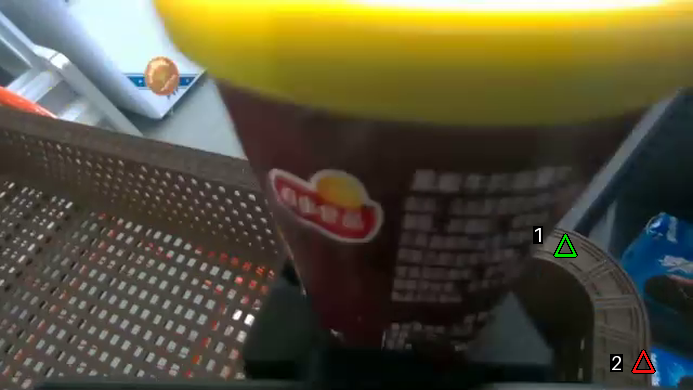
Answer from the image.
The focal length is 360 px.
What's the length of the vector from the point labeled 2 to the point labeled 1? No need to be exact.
5 centimetres.
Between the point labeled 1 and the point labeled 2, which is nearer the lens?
The point labeled 2.
